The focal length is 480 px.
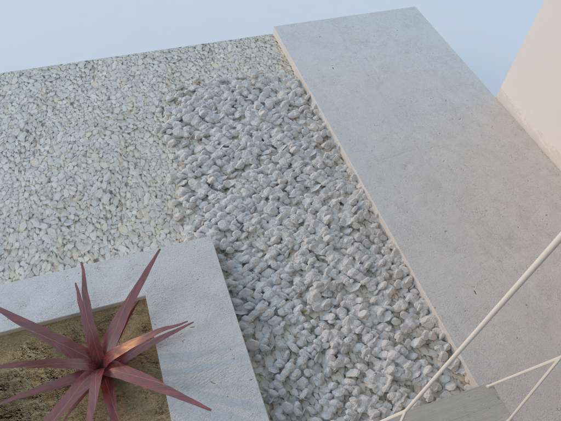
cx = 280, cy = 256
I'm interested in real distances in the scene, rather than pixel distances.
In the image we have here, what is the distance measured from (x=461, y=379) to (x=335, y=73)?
77.5 inches

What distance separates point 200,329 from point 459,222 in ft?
4.45

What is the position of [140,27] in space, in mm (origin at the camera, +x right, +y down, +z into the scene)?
(-1267, -2073, 4379)

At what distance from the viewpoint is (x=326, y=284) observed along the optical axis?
215 centimetres

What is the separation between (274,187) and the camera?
2513mm

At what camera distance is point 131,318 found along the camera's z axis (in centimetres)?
196

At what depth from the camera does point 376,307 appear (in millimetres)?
2123

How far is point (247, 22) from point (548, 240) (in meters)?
3.41

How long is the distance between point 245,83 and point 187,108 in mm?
408

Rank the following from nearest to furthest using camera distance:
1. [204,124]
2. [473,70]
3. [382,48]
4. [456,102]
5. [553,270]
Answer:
[553,270], [204,124], [456,102], [382,48], [473,70]

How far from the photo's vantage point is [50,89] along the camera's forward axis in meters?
2.86

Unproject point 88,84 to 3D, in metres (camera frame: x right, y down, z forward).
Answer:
(-1.15, -1.03, 2.90)

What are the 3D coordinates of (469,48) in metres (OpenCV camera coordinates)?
(1.74, -1.91, 4.45)

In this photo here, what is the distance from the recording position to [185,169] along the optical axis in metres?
2.51

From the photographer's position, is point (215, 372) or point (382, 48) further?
point (382, 48)

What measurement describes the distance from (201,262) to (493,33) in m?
4.08

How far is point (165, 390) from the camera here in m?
1.65

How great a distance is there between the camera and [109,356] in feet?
5.78

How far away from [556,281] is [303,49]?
6.70ft

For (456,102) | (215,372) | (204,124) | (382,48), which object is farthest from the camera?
(382,48)

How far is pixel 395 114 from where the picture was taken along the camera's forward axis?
2805 millimetres

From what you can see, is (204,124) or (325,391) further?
(204,124)

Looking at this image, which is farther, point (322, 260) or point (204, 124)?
point (204, 124)
